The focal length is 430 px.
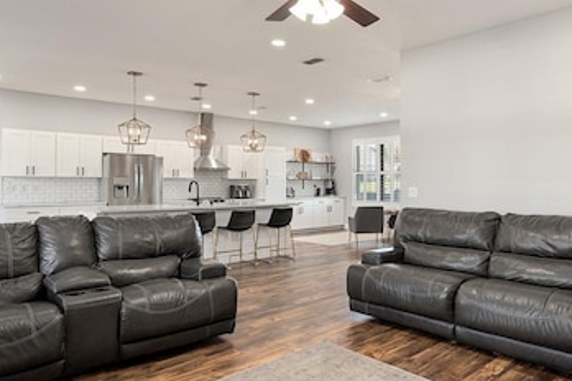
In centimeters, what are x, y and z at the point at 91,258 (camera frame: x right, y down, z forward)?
(-148, 54, 380)

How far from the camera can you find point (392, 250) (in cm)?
428

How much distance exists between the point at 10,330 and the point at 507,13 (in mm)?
4516

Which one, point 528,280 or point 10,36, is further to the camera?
point 10,36

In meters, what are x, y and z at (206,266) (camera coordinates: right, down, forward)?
(-0.62, 0.65, 3.86)

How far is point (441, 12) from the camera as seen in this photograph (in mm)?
3753

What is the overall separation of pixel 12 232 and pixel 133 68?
3.36 m

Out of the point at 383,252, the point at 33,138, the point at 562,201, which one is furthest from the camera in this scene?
the point at 33,138

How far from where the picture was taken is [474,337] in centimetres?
305

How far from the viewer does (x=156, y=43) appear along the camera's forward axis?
5.20m

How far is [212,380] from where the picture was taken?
2.98 meters

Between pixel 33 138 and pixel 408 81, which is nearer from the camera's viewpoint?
pixel 408 81

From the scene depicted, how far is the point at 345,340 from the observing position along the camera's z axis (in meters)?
3.51

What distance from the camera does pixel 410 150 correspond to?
500 cm

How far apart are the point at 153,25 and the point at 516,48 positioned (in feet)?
12.0

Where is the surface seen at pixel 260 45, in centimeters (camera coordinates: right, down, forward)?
(-23, -167, 503)

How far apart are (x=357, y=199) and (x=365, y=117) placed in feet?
8.17

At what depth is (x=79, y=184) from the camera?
28.9 feet

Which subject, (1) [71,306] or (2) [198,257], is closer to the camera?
(1) [71,306]

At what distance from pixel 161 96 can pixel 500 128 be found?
242 inches

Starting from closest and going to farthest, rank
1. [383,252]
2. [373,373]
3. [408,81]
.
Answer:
[373,373]
[383,252]
[408,81]

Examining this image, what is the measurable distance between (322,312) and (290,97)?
474 centimetres

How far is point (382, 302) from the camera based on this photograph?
375 cm
